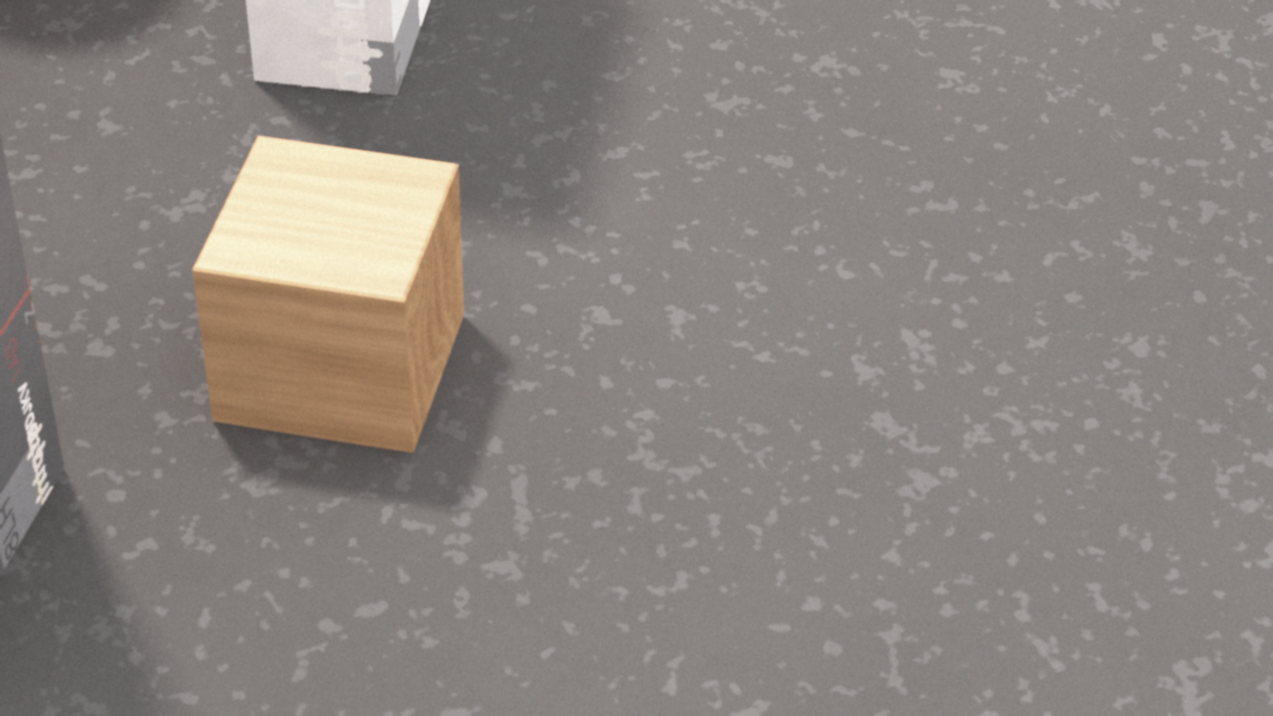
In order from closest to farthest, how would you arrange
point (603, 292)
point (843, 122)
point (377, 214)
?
point (377, 214)
point (603, 292)
point (843, 122)

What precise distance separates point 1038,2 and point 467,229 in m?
0.175

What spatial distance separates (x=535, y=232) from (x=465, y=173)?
28mm

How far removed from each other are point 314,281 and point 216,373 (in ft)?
0.125

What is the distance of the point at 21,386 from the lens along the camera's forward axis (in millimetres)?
525

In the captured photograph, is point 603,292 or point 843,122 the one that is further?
point 843,122

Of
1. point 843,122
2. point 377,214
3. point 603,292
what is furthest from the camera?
point 843,122

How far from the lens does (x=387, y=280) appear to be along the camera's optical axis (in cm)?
53.4

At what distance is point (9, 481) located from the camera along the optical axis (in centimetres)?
52.8

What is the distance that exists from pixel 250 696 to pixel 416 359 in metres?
0.082

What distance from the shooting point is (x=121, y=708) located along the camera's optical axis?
509mm

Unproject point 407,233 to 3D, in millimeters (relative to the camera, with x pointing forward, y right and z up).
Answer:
(545, -48, 26)

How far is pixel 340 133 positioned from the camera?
0.641 metres

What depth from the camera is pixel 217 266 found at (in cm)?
53.6

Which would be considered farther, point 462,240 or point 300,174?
point 462,240

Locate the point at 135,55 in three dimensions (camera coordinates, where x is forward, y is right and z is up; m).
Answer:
(0.663, -0.128, 0.078)

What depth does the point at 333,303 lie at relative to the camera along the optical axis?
1.754ft

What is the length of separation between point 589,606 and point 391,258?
0.273 feet

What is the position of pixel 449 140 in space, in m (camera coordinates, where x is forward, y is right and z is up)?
(0.640, -0.046, 0.054)

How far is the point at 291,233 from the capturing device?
0.544 metres

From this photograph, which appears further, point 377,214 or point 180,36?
point 180,36

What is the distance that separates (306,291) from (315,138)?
0.114 meters

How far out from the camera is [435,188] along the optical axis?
556mm
